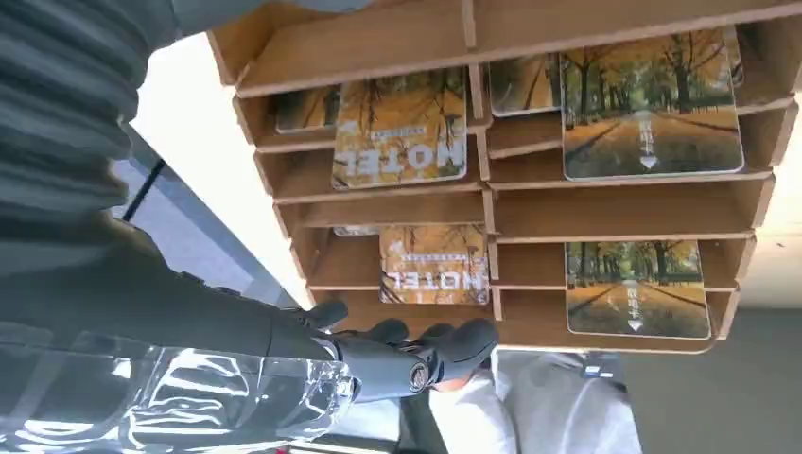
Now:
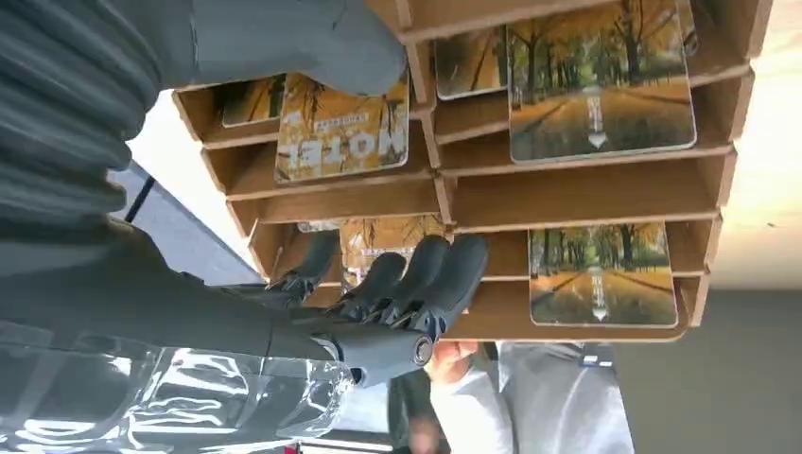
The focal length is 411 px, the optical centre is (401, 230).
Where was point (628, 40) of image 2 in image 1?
[678, 69]
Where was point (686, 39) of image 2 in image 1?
[733, 71]
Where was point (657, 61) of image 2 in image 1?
[706, 90]
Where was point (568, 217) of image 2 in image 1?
[607, 232]
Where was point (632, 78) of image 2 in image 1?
[682, 105]
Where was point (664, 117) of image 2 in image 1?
[712, 143]
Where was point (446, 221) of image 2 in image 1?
[490, 231]
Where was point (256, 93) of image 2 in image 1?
[311, 101]
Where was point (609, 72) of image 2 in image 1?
[660, 98]
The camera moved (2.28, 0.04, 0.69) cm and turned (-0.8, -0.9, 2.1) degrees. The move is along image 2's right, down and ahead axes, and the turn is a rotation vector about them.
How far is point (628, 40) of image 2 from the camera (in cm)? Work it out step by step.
Match in image 1: (678, 69)
Lens distortion: small
Corrected for the turn = (678, 69) rotated by (0.8, 0.9, -2.1) degrees = (683, 50)
Parallax in x = 683 − 628 = 55 px
Pixels from centre = 683 − 401 = 282 px
Depth = (focal length × move right − pixels from centre × move ahead) / parallax = (411 × 2.28 − 282 × 0.69) / 55 = (937.08 − 194.58) / 55 = 742.5 / 55 = 13.5 cm
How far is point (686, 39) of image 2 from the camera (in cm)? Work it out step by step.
Match in image 1: (733, 71)
Lens distortion: small
Corrected for the turn = (733, 71) rotated by (0.8, 0.9, -2.1) degrees = (739, 50)
Parallax in x = 739 − 686 = 53 px
Pixels from centre = 739 − 401 = 338 px
Depth = (focal length × move right − pixels from centre × move ahead) / parallax = (411 × 2.28 − 338 × 0.69) / 53 = (937.08 − 233.22) / 53 = 703.86 / 53 = 13.3 cm
